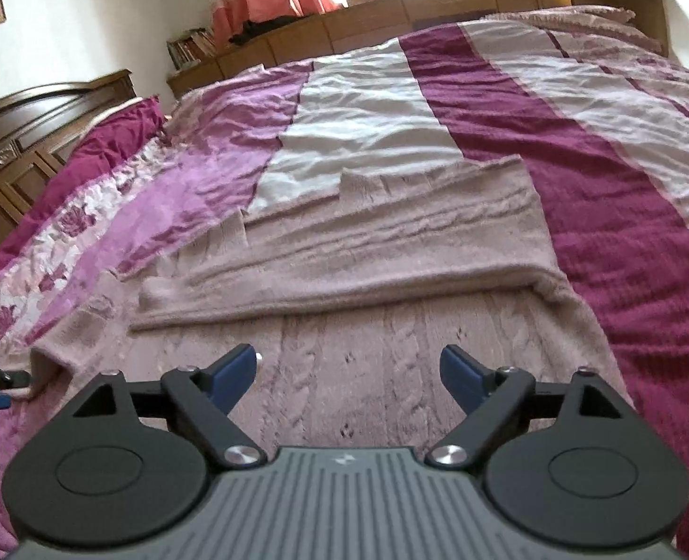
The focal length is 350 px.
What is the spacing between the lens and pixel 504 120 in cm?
40.8

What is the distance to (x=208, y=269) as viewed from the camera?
1.129 ft

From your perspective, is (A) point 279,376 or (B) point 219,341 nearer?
(A) point 279,376

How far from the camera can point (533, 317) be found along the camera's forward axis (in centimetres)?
18.7

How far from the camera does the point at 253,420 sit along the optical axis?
200mm

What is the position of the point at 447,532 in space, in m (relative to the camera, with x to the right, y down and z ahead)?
(0.014, 0.036, 0.038)

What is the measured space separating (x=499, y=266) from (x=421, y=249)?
0.071 meters

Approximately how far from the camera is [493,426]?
6.5 cm

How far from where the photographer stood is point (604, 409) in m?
0.065

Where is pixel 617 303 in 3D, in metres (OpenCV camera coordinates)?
(0.176, 0.017, 0.176)

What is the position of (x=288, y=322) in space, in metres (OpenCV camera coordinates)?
(-0.042, 0.032, 0.260)

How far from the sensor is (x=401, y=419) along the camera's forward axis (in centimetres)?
17.3

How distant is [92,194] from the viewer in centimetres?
78.6

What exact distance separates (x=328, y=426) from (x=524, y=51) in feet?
2.918

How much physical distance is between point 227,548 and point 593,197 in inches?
13.15

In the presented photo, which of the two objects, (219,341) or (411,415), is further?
(219,341)

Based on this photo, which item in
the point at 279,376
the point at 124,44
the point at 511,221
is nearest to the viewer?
the point at 279,376

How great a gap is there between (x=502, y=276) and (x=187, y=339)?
256 mm

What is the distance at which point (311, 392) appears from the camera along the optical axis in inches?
8.06

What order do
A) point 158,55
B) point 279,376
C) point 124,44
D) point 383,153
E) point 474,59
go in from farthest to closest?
1. point 158,55
2. point 124,44
3. point 474,59
4. point 383,153
5. point 279,376

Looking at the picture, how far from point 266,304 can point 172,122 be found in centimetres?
121.3

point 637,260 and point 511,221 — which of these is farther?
point 511,221

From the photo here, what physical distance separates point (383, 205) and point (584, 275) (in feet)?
0.613
